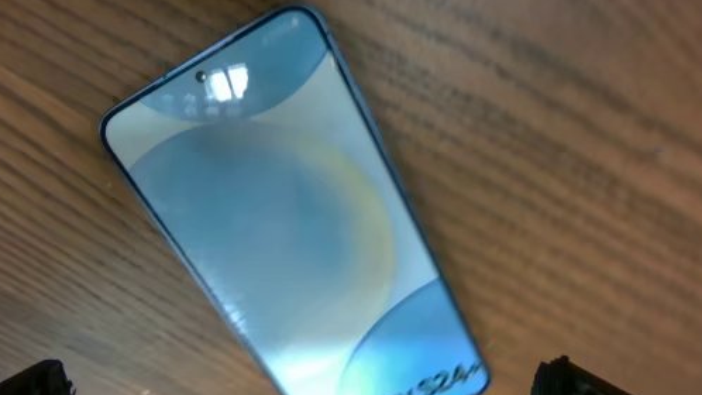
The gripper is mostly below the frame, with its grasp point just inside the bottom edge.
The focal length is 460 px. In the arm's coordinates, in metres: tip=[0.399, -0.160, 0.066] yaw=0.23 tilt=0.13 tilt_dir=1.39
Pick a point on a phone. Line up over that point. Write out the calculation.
Phone: at (241, 141)
Spot straight below the gripper: (282, 266)
Gap right in the image ≈ -0.012 m
Gap up in the image ≈ 0.042 m
Image right, in the arm's axes = (cos(yaw), sin(yaw)) = (cos(0.23), sin(0.23)) = (0.974, 0.228)
Image up, in the arm's axes = (-sin(yaw), cos(yaw)) = (-0.228, 0.974)
Move = gap right × image right + gap up × image up = -0.012 × (0.974, 0.228) + 0.042 × (-0.228, 0.974) = (-0.021, 0.038) m
Goal = tip + move = (0.399, -0.160) + (-0.021, 0.038) = (0.378, -0.122) m
Distance to move = √((-0.021)² + 0.038²) = 0.043 m
Already lined up (within 0.02 m)? 0.043 ≥ 0.02, so no
